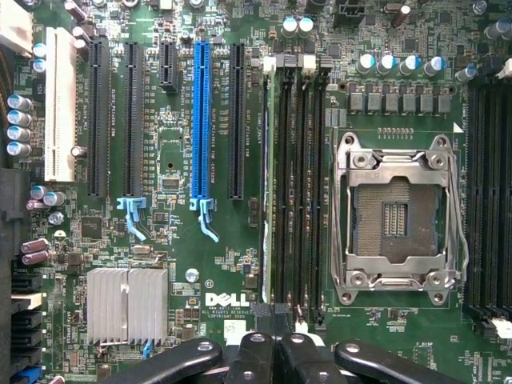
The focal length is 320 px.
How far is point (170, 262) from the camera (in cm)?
18.9
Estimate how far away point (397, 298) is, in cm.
19.0
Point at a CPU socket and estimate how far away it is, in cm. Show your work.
Location: (394, 215)
Endpoints: (396, 150), (396, 290)
Apparent size = 290 - 150 = 140 px
Actual size: about 8.3 cm
Distance from the camera = focal length * actual size / apparent size = 320 * 8.3 / 140 = 19.0 cm
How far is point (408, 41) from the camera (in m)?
0.188
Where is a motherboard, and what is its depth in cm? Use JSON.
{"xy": [232, 160], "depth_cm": 18.5}
